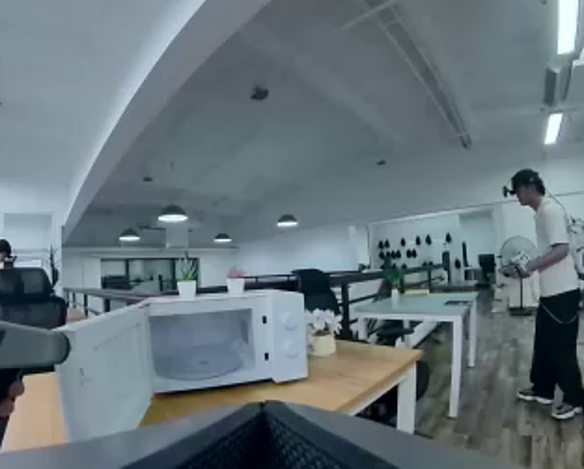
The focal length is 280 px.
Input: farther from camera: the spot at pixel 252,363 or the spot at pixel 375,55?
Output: The more distant is the spot at pixel 375,55.
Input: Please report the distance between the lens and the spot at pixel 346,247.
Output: About 16.3 feet.
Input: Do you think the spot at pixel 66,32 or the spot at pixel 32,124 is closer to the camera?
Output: The spot at pixel 66,32.
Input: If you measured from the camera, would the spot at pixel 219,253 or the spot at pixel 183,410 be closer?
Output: The spot at pixel 183,410 is closer to the camera.
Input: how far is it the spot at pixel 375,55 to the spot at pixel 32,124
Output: About 13.6 feet, straight-line.
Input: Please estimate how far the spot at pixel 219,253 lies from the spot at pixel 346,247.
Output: Straight line: 7.6 feet.
